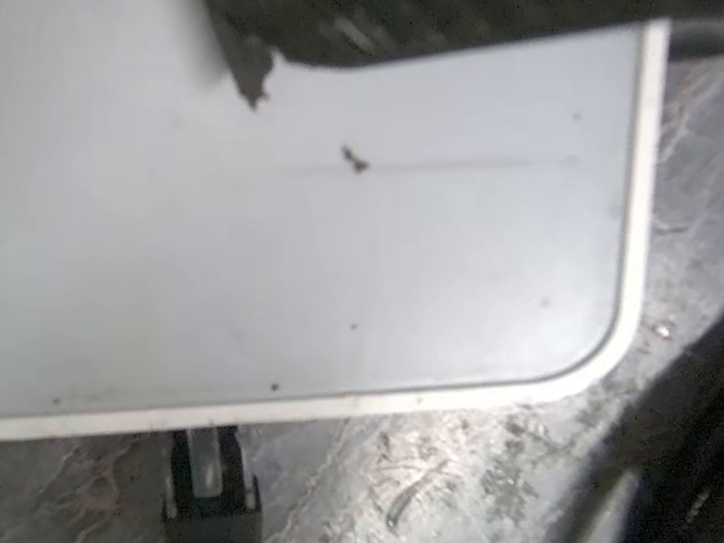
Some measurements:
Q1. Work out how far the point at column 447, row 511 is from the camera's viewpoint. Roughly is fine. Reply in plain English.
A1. Roughly 10 cm.

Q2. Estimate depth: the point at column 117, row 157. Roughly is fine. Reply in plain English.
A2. Looks like 6 cm.

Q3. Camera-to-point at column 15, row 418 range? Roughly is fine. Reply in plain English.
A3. Estimated at 6 cm.

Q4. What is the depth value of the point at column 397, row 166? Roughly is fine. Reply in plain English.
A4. 7 cm, roughly.

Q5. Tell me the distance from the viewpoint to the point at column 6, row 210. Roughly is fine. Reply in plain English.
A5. Around 6 cm.

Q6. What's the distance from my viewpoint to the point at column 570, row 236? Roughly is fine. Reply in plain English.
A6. Around 8 cm.

